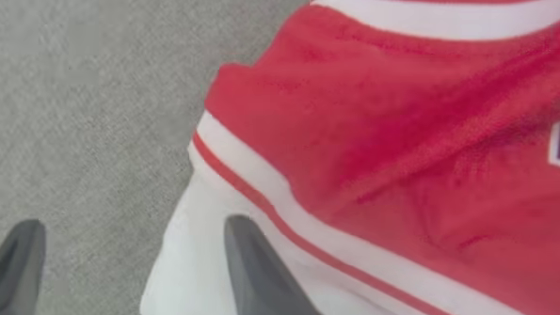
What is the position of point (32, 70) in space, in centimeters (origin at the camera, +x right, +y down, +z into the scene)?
(-12.1, -4.5, 21.0)

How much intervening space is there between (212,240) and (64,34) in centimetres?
13.5

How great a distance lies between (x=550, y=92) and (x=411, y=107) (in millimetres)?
44

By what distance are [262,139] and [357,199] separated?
4.1 centimetres

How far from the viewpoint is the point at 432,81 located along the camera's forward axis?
16.7 cm

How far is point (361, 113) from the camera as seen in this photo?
0.542 feet

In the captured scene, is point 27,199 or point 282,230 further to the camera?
point 27,199

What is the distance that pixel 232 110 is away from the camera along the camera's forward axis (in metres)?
0.16

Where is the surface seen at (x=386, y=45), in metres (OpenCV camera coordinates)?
(0.034, -0.037, 0.171)

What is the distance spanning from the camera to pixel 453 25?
0.17 metres

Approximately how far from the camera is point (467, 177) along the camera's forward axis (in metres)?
0.18

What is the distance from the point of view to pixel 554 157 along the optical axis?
175mm

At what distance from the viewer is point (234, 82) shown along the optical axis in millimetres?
161

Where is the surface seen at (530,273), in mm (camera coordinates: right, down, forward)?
(83, 40, 177)

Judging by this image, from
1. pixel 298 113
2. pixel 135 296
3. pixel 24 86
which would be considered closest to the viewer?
pixel 298 113

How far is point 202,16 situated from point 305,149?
88mm

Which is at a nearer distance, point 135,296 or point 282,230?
point 282,230

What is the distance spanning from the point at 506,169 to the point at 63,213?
0.569ft

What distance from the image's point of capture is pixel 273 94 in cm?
16.0

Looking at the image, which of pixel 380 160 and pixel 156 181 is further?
pixel 156 181

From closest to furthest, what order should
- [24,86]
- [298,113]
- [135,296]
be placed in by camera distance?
1. [298,113]
2. [135,296]
3. [24,86]

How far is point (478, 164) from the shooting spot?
0.18m

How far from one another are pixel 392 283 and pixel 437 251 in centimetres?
1.9
